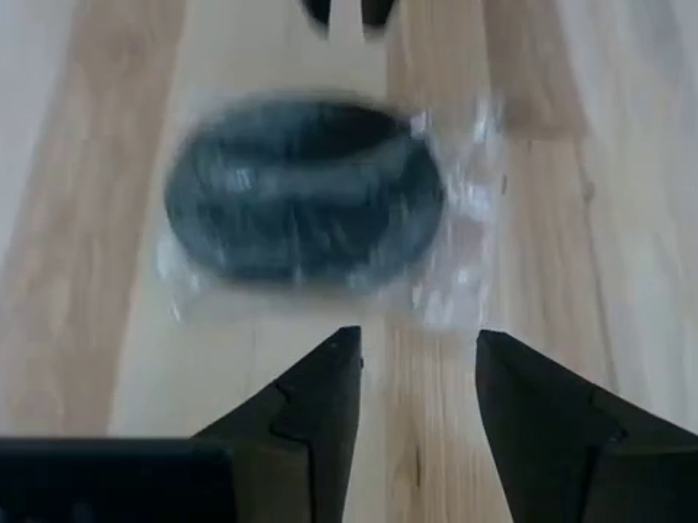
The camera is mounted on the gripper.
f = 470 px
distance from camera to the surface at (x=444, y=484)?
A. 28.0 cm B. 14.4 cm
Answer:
B.
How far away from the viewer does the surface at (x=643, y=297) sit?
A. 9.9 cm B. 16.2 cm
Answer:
B.
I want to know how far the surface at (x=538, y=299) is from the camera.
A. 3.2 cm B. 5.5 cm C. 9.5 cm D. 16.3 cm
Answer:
D.
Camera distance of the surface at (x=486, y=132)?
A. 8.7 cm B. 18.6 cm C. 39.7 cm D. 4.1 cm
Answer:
B.
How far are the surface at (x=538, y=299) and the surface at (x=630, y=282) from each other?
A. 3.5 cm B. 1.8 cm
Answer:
A.
